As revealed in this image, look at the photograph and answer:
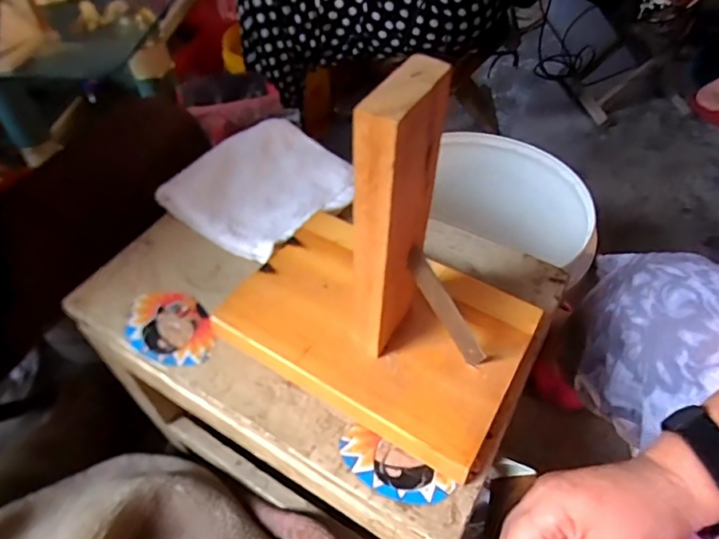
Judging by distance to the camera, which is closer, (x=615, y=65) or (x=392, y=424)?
(x=392, y=424)

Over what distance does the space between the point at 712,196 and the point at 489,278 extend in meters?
0.909

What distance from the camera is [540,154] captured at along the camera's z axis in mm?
709

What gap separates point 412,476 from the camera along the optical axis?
1.089 feet

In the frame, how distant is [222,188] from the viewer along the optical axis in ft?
1.584

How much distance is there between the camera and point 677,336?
418 mm

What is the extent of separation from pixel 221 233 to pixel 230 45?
846mm

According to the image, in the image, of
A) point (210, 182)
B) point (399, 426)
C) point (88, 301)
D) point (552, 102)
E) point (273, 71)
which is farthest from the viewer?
point (552, 102)

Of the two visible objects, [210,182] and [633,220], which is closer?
[210,182]

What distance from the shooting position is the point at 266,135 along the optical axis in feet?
1.760

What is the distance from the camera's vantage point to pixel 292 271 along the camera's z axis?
16.43 inches

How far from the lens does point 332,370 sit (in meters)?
0.355

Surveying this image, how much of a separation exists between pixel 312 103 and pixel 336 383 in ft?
3.550

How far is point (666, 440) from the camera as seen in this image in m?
0.325

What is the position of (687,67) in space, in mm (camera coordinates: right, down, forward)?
(860, -530, 1359)

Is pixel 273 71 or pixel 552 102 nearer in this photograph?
pixel 273 71

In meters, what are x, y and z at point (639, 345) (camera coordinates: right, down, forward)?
(0.239, 0.065, 0.442)

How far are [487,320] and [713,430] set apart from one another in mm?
149

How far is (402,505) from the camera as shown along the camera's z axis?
0.322m

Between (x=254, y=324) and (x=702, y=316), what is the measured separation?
35.3cm

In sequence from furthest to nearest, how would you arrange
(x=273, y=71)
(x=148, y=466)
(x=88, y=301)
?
(x=273, y=71), (x=148, y=466), (x=88, y=301)

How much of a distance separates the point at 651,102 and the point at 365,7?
79.3 centimetres

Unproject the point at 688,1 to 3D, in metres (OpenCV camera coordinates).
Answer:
(0.655, -0.533, 1.033)
